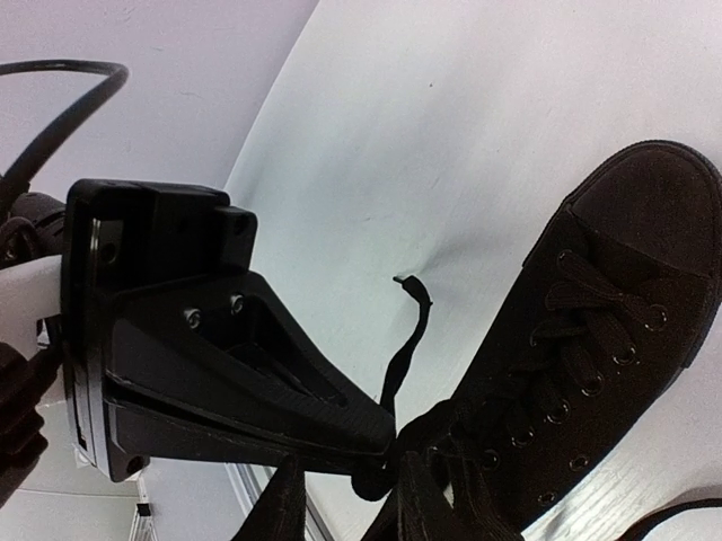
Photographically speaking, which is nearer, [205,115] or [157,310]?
[157,310]

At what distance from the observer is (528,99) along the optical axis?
20.9 cm

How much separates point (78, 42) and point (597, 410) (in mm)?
652

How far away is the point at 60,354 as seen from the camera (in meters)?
0.102

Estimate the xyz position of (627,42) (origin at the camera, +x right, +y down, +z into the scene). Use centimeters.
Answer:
(15.9, -13.3, 15.9)

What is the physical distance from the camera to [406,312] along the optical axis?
0.254 meters

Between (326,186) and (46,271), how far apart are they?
0.283 m

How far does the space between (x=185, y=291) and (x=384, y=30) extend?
0.355 metres

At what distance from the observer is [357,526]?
0.244 metres

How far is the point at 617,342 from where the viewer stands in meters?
0.113

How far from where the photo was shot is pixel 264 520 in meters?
0.065

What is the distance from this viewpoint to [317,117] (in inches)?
15.83

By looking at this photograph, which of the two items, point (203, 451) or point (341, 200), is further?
point (341, 200)

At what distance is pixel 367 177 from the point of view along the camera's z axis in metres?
0.315

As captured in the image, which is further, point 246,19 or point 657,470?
point 246,19

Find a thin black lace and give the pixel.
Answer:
[401, 364]

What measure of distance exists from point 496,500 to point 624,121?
19.3 centimetres

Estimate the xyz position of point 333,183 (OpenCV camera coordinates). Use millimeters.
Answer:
(-18, -81, 350)
